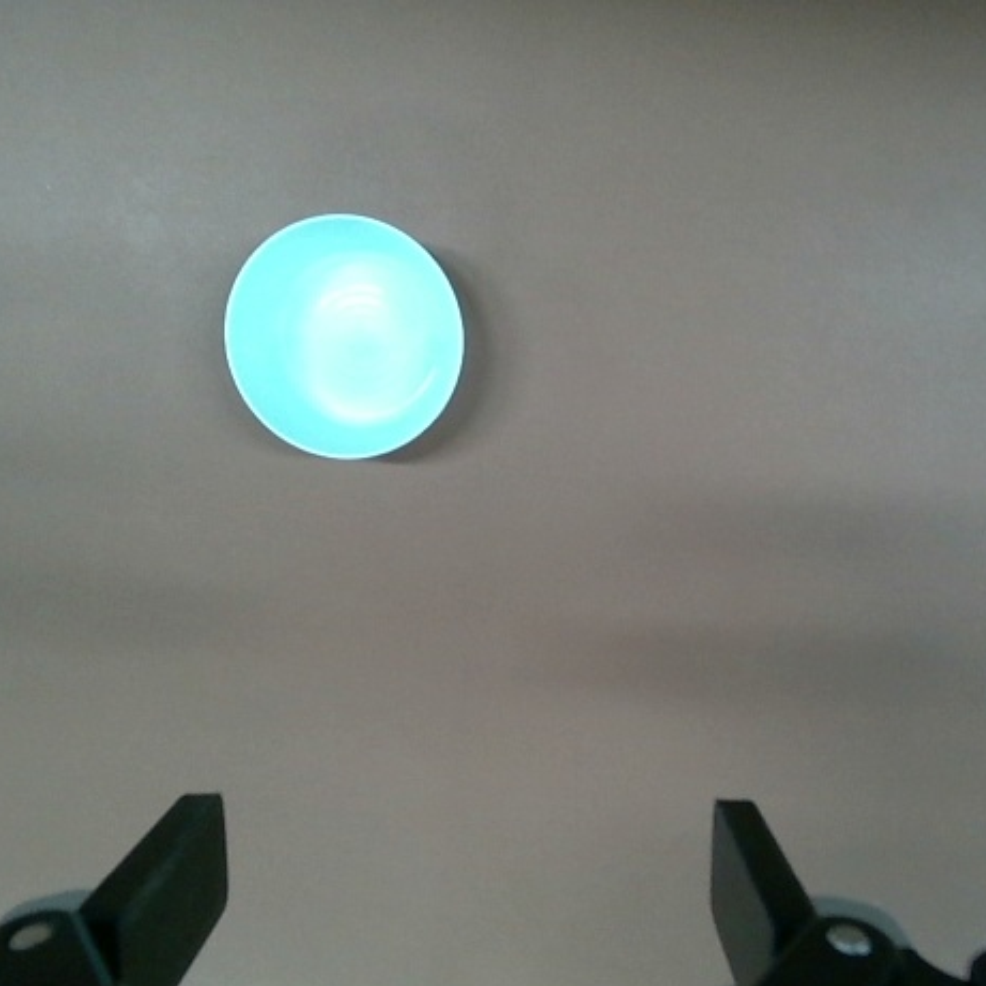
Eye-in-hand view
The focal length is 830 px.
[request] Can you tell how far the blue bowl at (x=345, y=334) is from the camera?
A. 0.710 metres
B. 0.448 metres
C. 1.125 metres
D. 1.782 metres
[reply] B
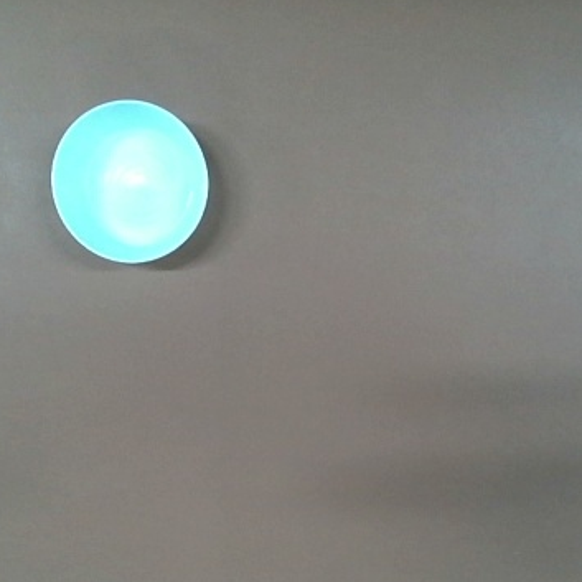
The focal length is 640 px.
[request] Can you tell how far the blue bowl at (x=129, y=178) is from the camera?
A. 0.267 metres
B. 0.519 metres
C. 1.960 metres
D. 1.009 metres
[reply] B
